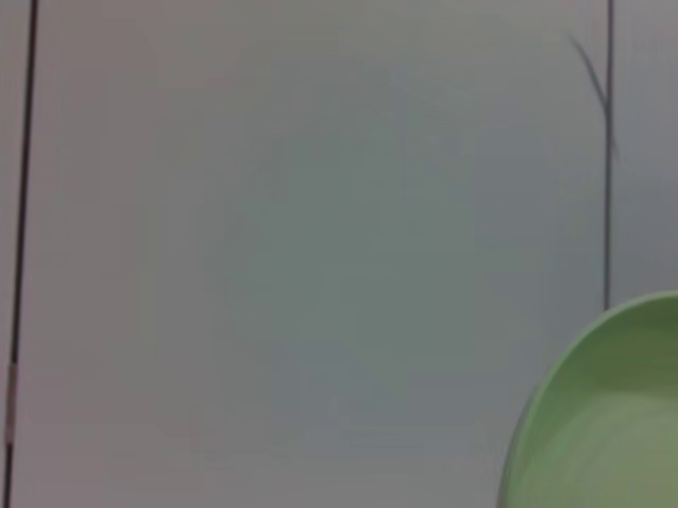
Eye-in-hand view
Operator: Tell me how far into the scene the pale wall seen at (319, 213) sits, measured from the camera. (Unit: mm) Digits only.
Robot: 432
Operator: distance camera the spot at (254, 448)
(Unit: mm) Digits only.
Robot: 415
Operator: Is distance camera to the spot at (568, 191) smaller than 800 millimeters?
Robot: yes
Operator: How far does the pale wall seen at (319, 213) sit from the spot at (603, 87) (mm)? Digits only.
Robot: 254
Operator: depth from camera for the spot at (85, 55)
(Unit: mm) Digits only.
Robot: 392
Operator: How much distance separates the camera from the spot at (467, 151) (mm)? Digits only.
Robot: 469
Operator: Camera distance of the spot at (473, 227) (mm)? Digits only.
Robot: 468
